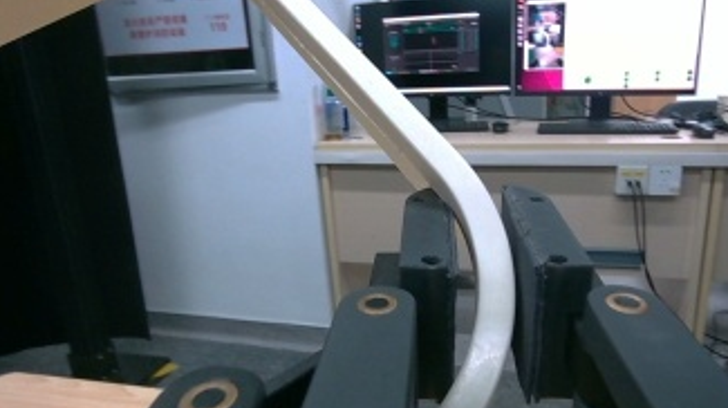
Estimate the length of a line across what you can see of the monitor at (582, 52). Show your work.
Real span ≈ 58.6 cm
Opposite edges: (515, 57), (700, 45)
Span in the image = sqrt((700 - 515)^2 + (57 - 45)^2) = 185 px
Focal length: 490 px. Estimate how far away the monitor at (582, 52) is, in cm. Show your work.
Depth = focal length * real span / span in the image = 490 * 58.6 / 185 = 155.2 cm
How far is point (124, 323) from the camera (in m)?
1.580
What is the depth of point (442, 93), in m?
1.826
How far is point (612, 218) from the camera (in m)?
1.416
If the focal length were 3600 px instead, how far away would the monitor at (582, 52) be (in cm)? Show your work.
Depth = focal length * real span / span in the image = 3600 * 58.6 / 185 = 1140.3 cm
